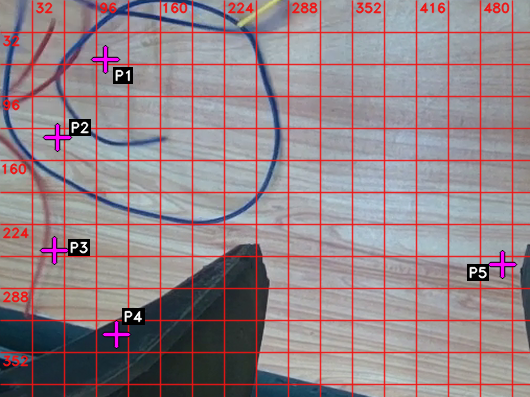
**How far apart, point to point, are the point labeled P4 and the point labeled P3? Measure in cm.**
27.1 centimetres

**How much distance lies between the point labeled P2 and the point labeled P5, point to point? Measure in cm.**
21.2 centimetres

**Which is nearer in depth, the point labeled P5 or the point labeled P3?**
The point labeled P5

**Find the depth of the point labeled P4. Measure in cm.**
9.9 centimetres

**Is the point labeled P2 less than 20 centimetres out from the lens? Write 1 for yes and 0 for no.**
0

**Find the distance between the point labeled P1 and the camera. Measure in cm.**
31.1 centimetres

